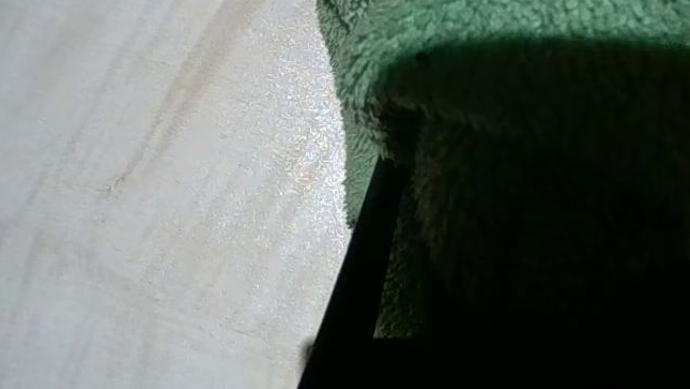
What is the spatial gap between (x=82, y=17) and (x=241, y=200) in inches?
3.19

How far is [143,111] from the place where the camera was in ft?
0.771

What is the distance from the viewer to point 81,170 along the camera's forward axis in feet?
0.783

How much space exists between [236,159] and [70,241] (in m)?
0.060

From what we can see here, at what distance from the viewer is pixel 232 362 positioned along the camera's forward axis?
22.8 cm

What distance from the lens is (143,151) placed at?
23.5 cm

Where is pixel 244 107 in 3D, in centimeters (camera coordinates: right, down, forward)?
(-3.1, -2.8, 22.9)

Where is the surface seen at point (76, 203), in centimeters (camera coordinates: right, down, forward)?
(-8.5, 0.2, 23.9)

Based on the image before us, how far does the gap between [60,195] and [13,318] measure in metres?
0.042

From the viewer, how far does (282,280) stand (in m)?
0.226

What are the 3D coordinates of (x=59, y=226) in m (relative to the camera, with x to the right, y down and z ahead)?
(-0.091, 0.010, 0.240)

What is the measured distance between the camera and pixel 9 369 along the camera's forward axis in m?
0.242

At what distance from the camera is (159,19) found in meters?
0.234

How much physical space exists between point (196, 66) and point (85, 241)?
67 millimetres

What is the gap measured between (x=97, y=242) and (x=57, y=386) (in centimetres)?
4.7

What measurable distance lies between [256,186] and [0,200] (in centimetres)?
8.5

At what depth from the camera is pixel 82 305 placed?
0.781 feet

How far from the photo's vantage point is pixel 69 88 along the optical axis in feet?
0.787
